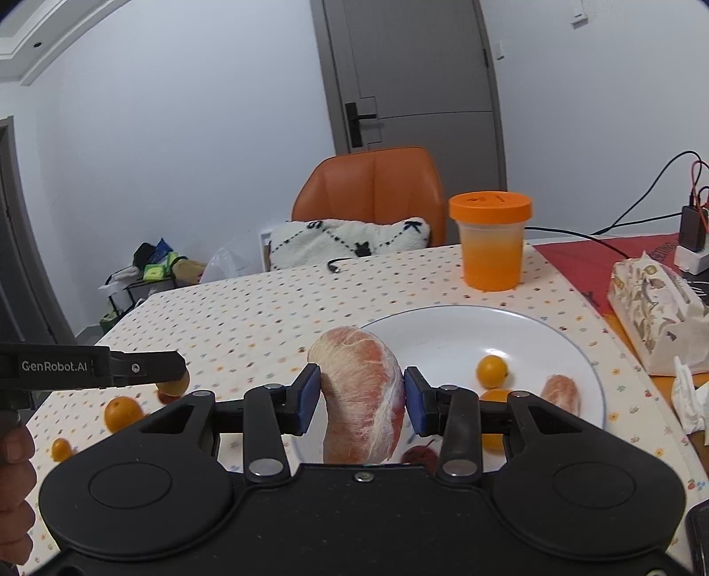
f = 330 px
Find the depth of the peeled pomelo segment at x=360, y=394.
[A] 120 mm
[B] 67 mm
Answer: [A] 120 mm
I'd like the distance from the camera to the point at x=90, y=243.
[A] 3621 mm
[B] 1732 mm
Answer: [B] 1732 mm
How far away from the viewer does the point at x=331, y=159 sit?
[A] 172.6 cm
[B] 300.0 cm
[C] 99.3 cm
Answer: [C] 99.3 cm
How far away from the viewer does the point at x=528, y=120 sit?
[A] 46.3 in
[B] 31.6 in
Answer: [A] 46.3 in
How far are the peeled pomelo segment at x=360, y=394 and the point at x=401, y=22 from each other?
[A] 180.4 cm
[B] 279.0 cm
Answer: [A] 180.4 cm
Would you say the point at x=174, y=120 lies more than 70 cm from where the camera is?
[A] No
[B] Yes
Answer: [B] Yes
